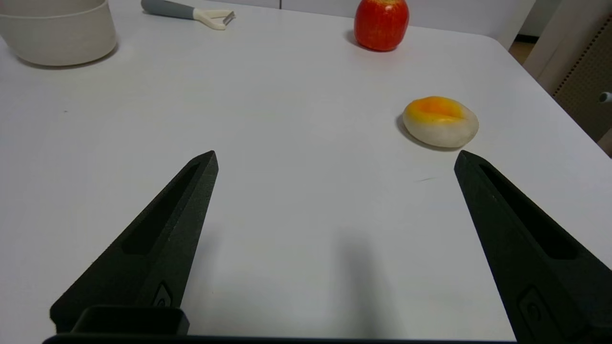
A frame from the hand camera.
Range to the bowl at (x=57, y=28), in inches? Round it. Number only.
14
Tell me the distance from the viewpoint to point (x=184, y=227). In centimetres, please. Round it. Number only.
10
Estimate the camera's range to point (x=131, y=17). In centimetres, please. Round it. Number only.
52
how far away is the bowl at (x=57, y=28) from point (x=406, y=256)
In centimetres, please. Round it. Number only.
43
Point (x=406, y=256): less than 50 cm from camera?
Yes.
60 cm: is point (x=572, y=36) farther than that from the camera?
Yes.
